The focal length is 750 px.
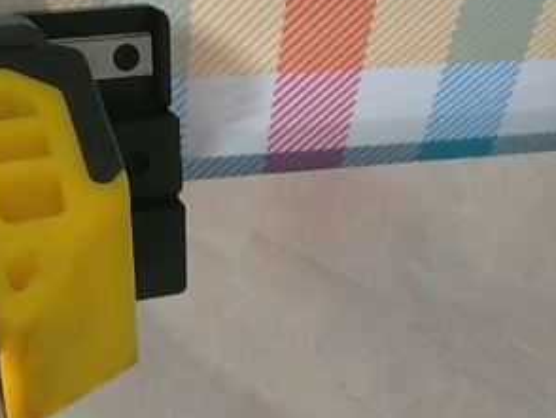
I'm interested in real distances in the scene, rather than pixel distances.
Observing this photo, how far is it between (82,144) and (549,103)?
83.1 cm

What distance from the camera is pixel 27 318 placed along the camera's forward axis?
90 millimetres

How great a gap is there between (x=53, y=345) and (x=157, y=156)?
84 mm

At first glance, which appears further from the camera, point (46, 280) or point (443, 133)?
point (443, 133)

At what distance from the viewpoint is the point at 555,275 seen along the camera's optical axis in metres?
0.655

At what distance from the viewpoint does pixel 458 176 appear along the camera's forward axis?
30.45 inches

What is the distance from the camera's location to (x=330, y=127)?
80.4 cm

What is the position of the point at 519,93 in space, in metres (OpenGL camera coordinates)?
(0.250, 0.118, -0.857)

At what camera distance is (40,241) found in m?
0.099

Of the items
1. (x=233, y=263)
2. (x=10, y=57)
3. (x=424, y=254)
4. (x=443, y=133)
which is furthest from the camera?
(x=443, y=133)

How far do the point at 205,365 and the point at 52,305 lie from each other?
435 mm

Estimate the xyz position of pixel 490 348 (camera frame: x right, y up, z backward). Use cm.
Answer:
(15.5, -10.5, -57.0)

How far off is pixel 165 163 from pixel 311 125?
0.628 m

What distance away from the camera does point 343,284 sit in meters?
0.612

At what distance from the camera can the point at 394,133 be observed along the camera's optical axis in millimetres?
837

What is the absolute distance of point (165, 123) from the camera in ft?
0.563

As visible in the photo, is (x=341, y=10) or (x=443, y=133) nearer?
(x=341, y=10)

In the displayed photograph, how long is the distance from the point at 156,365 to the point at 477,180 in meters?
0.402

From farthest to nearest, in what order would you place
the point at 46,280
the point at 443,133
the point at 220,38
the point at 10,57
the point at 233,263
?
the point at 443,133, the point at 220,38, the point at 233,263, the point at 10,57, the point at 46,280

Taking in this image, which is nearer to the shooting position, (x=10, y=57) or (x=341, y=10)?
(x=10, y=57)

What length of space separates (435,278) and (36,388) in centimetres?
56.3

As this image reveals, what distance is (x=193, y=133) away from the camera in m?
0.756

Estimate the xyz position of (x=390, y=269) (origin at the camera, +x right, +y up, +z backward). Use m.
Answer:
(0.091, -0.051, -0.636)
